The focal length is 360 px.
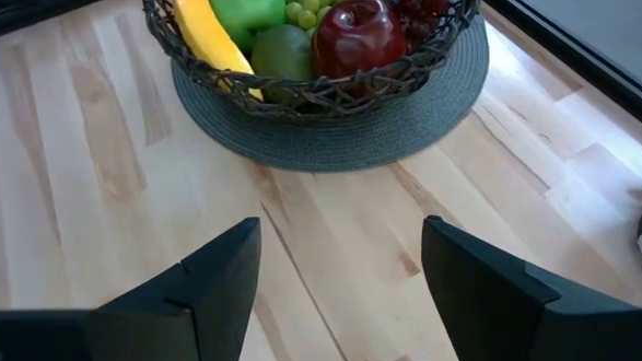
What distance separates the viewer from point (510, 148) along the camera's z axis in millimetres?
345

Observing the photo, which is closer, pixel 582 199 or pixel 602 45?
pixel 582 199

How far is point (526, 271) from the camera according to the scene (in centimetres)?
7.2

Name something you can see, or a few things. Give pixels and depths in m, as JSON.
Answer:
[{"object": "glossy banana", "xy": [203, 31], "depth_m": 0.314}]

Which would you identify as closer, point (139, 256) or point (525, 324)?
point (525, 324)

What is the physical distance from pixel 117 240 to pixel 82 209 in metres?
0.057

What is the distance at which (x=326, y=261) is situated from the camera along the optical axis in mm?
300

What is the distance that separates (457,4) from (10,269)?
1.478ft

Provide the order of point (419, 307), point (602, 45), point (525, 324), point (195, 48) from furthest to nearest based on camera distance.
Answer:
point (602, 45) > point (195, 48) > point (419, 307) > point (525, 324)

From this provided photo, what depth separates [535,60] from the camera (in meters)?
0.400

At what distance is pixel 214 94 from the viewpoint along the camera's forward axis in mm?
399

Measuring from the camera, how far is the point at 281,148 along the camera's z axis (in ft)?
1.175

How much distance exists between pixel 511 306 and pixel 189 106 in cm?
39.0

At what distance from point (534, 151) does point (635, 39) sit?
0.654 ft

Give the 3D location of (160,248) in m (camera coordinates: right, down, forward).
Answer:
(-0.144, 0.061, 0.315)

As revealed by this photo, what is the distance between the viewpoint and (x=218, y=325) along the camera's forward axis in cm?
7.0

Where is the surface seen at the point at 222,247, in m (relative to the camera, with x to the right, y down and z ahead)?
(-0.023, 0.015, 0.082)

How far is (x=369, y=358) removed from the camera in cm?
26.3
